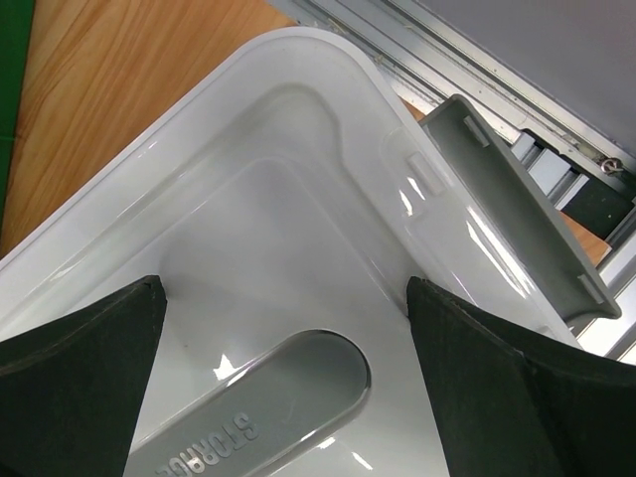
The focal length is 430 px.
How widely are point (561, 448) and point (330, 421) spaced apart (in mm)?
96

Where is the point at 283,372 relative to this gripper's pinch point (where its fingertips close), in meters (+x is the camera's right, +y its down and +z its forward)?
(0.004, 0.030, 0.001)

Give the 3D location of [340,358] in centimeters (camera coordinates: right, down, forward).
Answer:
(0.7, 4.1, 14.8)

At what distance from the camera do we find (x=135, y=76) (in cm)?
29.1

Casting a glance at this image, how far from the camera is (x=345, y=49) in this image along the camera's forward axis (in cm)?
13.6

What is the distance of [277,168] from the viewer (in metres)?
0.142

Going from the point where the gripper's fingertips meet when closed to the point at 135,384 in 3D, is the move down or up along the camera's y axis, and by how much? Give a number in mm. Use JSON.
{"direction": "down", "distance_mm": 23}

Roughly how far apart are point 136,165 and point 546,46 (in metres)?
0.260

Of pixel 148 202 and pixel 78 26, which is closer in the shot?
pixel 148 202

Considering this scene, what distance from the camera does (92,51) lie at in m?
0.291

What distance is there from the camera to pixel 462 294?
5.59 inches

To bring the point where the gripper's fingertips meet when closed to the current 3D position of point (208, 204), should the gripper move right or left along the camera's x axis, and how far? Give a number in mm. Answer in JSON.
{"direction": "left", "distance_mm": 22}

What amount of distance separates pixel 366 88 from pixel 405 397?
0.105m

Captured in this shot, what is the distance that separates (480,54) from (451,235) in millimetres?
235

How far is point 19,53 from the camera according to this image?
0.282m

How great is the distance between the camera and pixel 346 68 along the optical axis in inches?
5.35

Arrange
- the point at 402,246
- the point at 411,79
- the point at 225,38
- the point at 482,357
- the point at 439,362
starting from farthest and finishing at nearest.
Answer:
the point at 411,79 → the point at 225,38 → the point at 402,246 → the point at 439,362 → the point at 482,357

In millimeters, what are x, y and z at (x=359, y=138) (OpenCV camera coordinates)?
(13, -32, 137)

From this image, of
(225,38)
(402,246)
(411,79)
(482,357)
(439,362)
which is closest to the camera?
(482,357)

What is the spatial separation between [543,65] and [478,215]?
8.42 inches

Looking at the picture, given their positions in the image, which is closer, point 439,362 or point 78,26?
point 439,362

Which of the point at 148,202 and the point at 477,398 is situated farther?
the point at 148,202

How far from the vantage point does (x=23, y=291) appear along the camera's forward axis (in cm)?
14.9

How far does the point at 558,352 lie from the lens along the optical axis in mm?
85

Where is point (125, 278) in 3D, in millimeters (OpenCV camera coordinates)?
(-69, 14, 148)

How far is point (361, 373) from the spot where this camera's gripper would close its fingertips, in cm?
4.3
